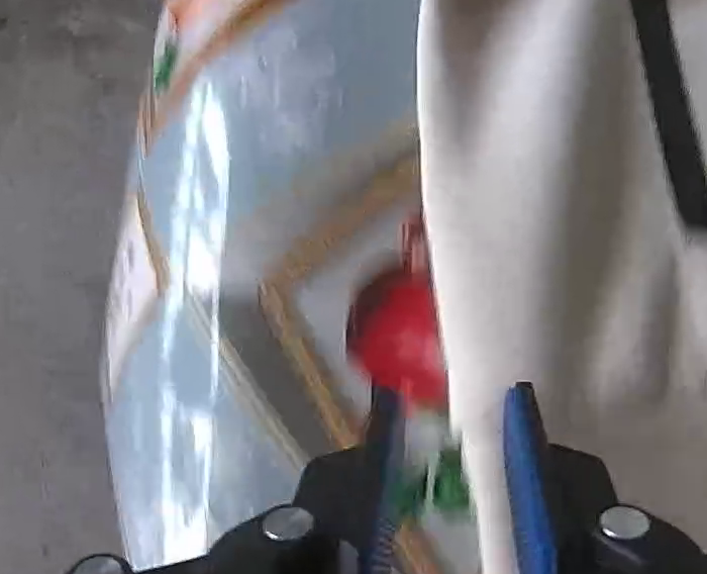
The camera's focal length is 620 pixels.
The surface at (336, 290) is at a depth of 18.0 centimeters.
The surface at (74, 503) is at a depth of 63.2 centimeters.
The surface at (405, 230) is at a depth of 18.6 centimeters.
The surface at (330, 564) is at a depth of 7.4 centimeters.
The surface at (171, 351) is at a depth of 18.8 centimeters.
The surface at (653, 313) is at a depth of 15.9 centimeters.
